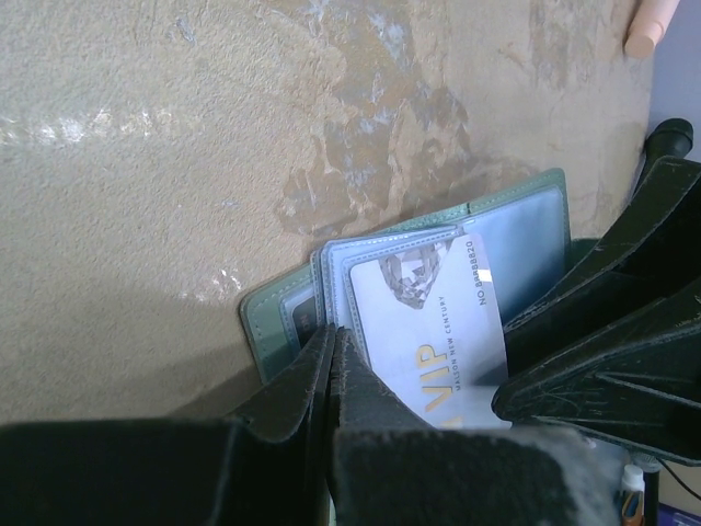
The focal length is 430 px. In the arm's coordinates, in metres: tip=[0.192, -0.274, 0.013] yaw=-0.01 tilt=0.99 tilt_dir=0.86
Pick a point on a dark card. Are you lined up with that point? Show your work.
Dark card: pixel (298, 320)
Where the gripper would land, going straight down: (315, 330)
Error right in the image ≈ -0.011 m
Error up in the image ≈ 0.007 m
Image right, in the arm's axes = (cos(yaw), sin(yaw)) = (cos(-0.01), sin(-0.01)) = (1.000, -0.010)
Image up, in the arm's axes = (-sin(yaw), cos(yaw)) = (0.010, 1.000)
Move = error right × image right + error up × image up = -0.011 × (1.000, -0.010) + 0.007 × (0.010, 1.000) = (-0.011, 0.007) m
Goal = tip + move = (0.192, -0.274) + (-0.011, 0.007) = (0.181, -0.267) m
Distance to move = √((-0.011)² + 0.007²) = 0.013 m
Lined up (within 0.02 m)? 0.013 < 0.02, so yes
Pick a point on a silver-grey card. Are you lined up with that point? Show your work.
Silver-grey card: pixel (434, 318)
Where the gripper would land, going straight down: (315, 330)
Error right in the image ≈ 0.032 m
Error up in the image ≈ 0.004 m
Image right, in the arm's axes = (cos(yaw), sin(yaw)) = (cos(-0.01), sin(-0.01)) = (1.000, -0.010)
Image up, in the arm's axes = (-sin(yaw), cos(yaw)) = (0.010, 1.000)
Move = error right × image right + error up × image up = 0.032 × (1.000, -0.010) + 0.004 × (0.010, 1.000) = (0.032, 0.004) m
Goal = tip + move = (0.192, -0.274) + (0.032, 0.004) = (0.224, -0.270) m
Distance to move = √(0.032² + 0.004²) = 0.032 m
Lined up (within 0.02 m)? 0.032 ≥ 0.02, so no
